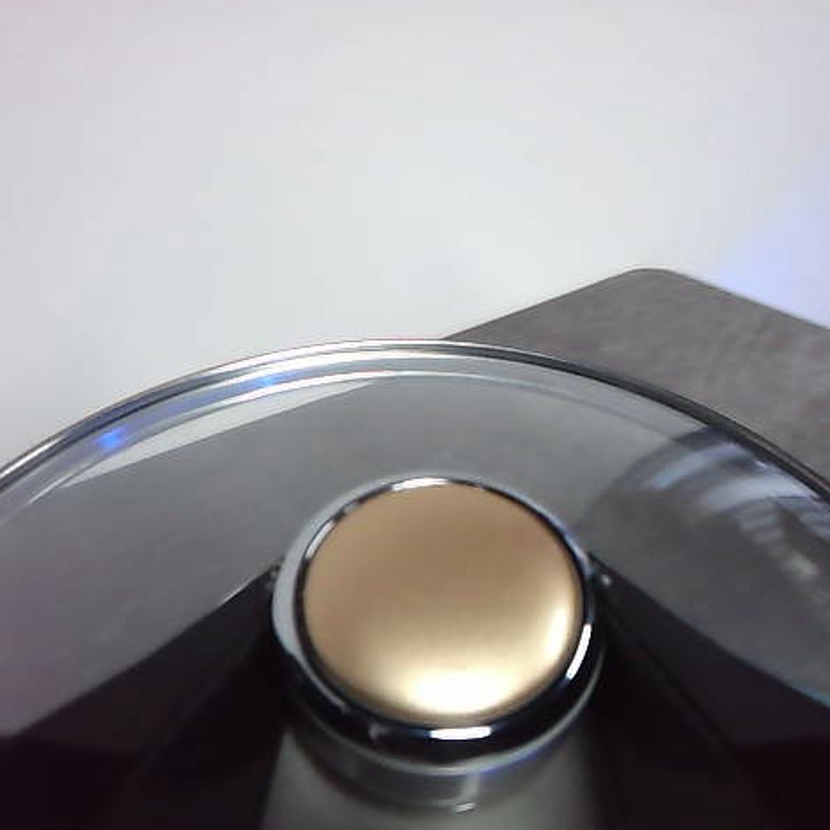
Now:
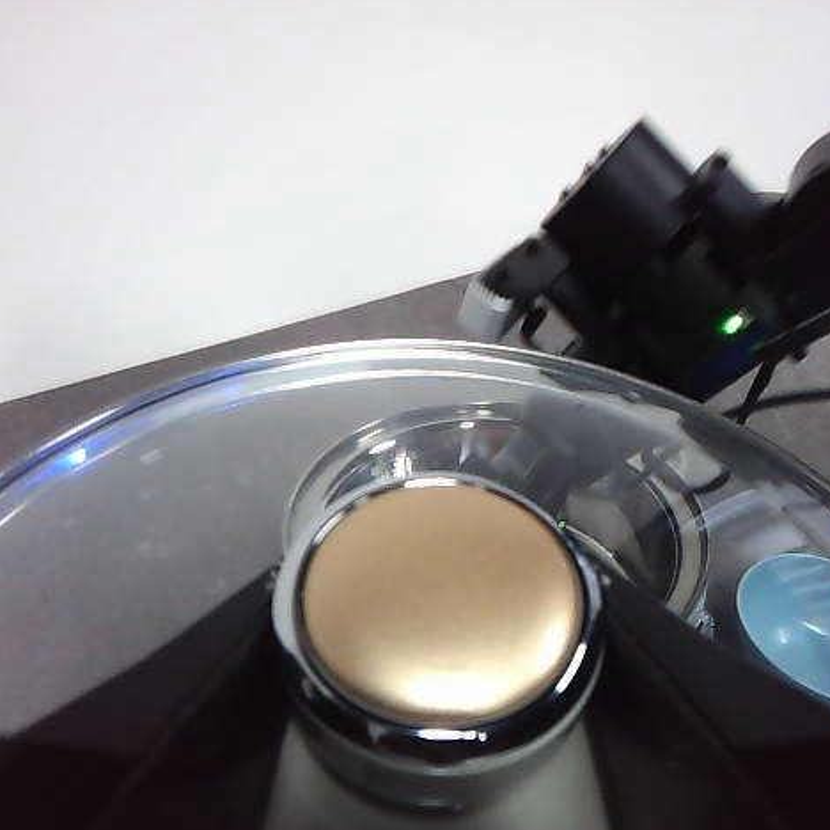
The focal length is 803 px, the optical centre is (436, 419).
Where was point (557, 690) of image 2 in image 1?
moved
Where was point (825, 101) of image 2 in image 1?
[692, 188]
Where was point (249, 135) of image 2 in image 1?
[93, 251]
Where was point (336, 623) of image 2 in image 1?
moved
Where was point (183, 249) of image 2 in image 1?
[20, 380]
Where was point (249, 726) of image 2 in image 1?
on the gripper
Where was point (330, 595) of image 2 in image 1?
moved
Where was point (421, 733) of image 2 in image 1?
moved
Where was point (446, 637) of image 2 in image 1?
moved
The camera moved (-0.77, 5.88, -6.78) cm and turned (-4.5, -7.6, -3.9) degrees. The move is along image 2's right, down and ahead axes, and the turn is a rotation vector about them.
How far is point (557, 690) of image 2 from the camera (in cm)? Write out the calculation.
Match in image 1: it moved, so can't triangulate
Depth ≈ 9.1 cm
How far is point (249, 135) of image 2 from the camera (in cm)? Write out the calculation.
Match in image 1: (93, 251)
Lens distortion: small
With the camera's turn undone = (93, 251) rotated by (4.5, 7.6, 3.9) degrees = (221, 174)
Parallax in y = 174 − 135 = 39 px
Pixels from centre = 174 − 419 = -245 px
Depth = (focal length × move down − pixels from centre × move ahead) / parallax = (803 × 5.88 − (-245) × (-6.78)) / 39 = (4721.64 − 1661.1) / 39 = 3060.54 / 39 = 78.5 cm
